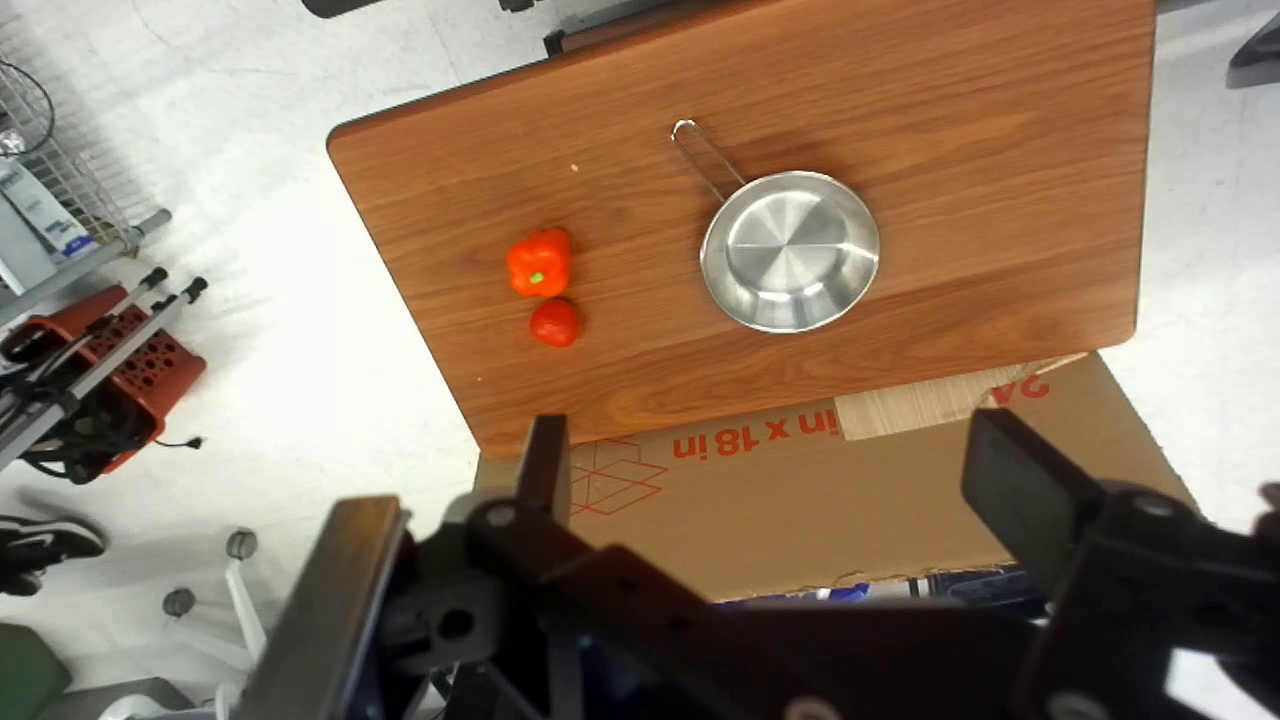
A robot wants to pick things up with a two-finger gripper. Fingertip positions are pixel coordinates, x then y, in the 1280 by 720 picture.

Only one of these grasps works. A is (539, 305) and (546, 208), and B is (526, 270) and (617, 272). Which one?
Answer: A

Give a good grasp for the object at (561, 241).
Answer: [[501, 239], [582, 277]]

